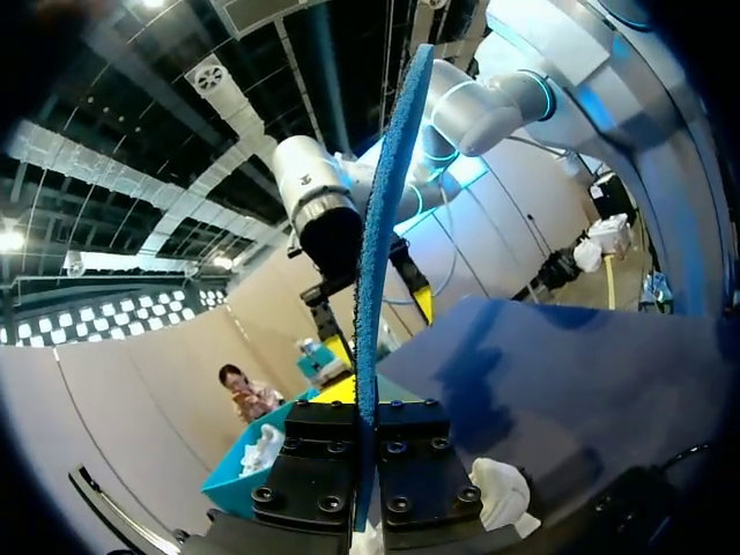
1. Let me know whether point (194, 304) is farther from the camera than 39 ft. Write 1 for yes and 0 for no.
0
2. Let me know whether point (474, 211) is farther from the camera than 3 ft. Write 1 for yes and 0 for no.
1
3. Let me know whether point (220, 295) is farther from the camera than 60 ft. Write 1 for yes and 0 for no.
0
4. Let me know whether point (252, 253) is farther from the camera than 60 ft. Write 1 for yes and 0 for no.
0
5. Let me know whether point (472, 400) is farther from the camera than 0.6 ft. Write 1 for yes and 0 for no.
1
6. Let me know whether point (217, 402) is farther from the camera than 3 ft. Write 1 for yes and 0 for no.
1
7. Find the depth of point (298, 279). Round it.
8 ft
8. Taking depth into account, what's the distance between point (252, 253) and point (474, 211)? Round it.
24 ft
